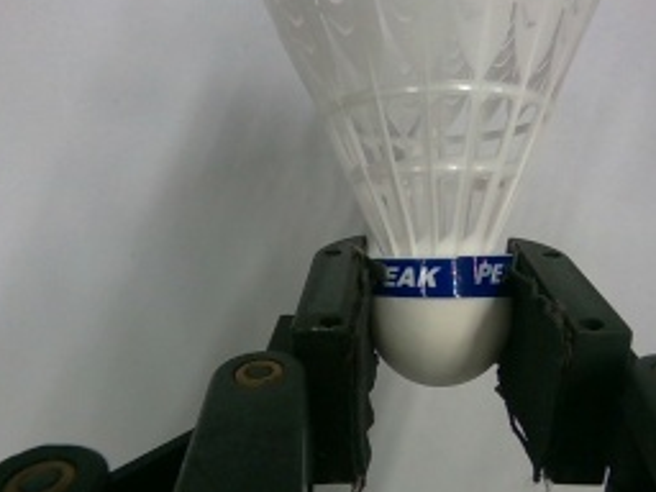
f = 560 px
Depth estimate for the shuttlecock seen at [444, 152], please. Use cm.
8.0 cm
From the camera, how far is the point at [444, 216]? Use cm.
8.4 cm
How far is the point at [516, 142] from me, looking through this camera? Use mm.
82 mm
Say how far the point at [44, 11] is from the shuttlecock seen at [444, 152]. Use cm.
15.0 cm
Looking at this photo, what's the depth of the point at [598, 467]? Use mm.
74 mm
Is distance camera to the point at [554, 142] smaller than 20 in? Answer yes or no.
yes
